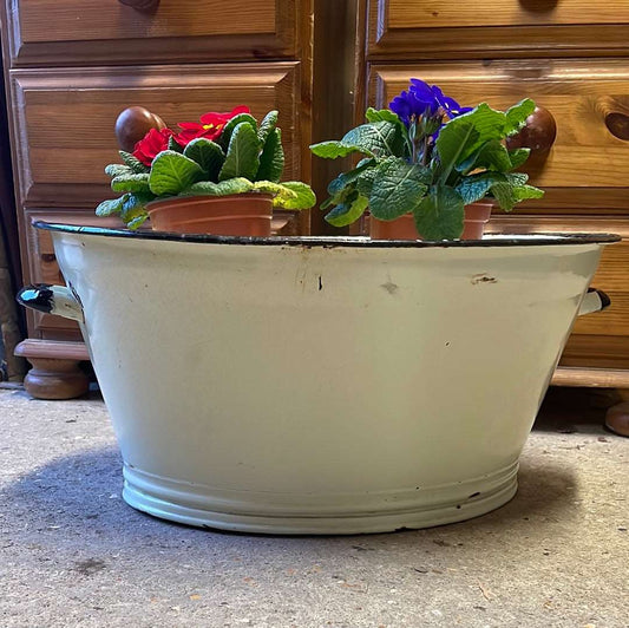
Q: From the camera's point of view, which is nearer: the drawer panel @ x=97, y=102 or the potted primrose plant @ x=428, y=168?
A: The potted primrose plant.
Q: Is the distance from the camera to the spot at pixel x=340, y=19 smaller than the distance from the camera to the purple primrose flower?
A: No.
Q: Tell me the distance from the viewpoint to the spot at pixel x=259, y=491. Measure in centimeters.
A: 79.9 centimeters.
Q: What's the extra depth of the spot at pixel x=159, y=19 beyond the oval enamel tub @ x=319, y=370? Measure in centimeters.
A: 34.9 centimeters.
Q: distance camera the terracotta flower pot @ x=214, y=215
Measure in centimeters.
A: 87.6 centimeters.
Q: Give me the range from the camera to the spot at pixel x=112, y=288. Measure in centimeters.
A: 78.8 centimeters.
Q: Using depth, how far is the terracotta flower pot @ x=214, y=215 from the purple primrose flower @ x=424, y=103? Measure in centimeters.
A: 20.5 centimeters.
